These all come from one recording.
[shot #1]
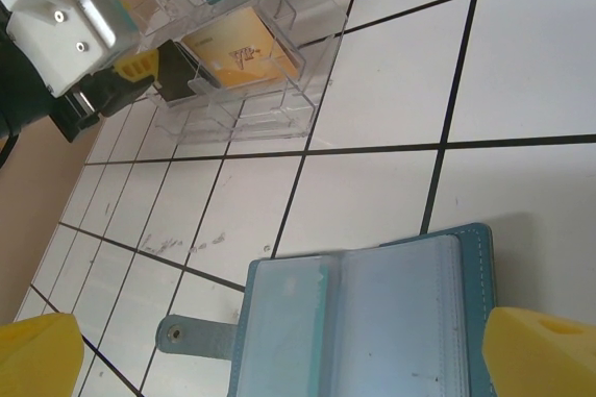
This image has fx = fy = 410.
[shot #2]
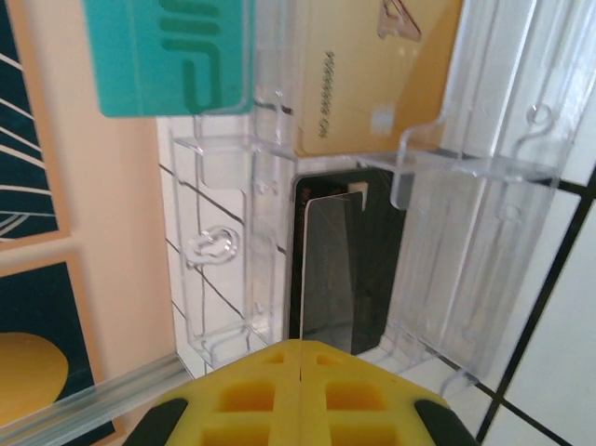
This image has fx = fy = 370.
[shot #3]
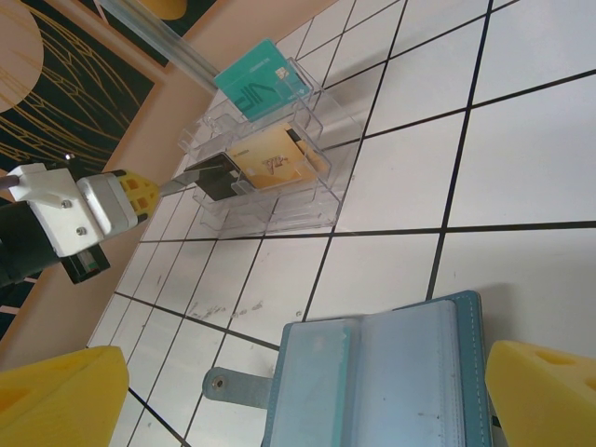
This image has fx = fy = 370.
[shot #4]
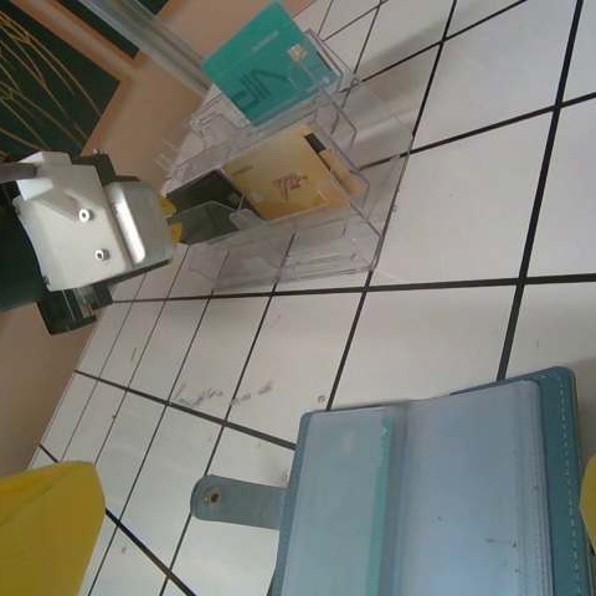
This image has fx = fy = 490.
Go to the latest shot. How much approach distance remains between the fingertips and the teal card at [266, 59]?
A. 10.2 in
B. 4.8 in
A.
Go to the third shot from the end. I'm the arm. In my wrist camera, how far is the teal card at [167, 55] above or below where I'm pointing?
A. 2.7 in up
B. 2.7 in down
A.
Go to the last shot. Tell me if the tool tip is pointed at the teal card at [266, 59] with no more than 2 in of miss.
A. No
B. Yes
A.
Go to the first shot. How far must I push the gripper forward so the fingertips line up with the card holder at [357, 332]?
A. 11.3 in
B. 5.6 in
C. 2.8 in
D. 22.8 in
C.
